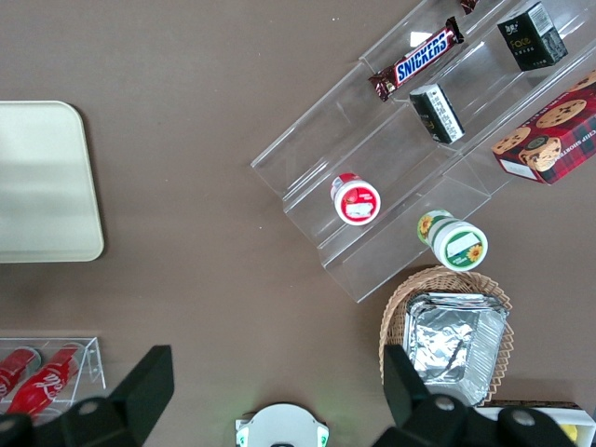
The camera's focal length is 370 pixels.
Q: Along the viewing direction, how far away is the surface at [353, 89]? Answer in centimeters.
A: 55.1 cm.
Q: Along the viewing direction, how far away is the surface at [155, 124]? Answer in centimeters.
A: 55.9 cm.
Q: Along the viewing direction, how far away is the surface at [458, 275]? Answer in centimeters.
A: 61.9 cm.
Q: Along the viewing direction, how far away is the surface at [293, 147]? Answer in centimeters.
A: 57.4 cm.
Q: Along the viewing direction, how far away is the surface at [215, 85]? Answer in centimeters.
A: 54.4 cm.
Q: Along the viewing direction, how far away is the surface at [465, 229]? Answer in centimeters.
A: 37.7 cm.
